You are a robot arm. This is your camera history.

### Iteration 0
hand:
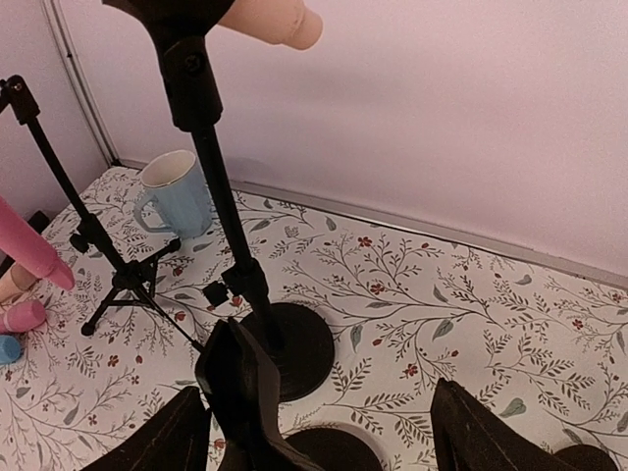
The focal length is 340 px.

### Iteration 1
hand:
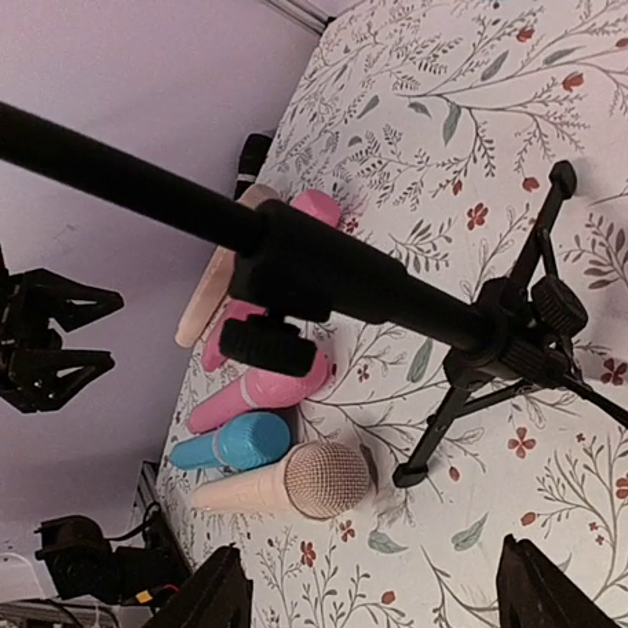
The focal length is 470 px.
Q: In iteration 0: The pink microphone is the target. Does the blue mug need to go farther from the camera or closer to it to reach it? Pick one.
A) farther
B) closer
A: B)
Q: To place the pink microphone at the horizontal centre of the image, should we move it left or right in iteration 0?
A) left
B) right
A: B)
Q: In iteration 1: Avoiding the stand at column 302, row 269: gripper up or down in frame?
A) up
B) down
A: B)
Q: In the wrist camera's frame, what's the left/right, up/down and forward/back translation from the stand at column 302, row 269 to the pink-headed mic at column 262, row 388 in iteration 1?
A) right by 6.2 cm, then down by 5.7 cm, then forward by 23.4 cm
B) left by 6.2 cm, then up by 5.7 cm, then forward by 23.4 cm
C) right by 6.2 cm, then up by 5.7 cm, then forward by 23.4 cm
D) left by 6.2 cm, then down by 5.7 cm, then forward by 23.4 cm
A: D)
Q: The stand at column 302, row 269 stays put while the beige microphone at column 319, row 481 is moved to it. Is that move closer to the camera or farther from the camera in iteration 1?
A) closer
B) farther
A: A)
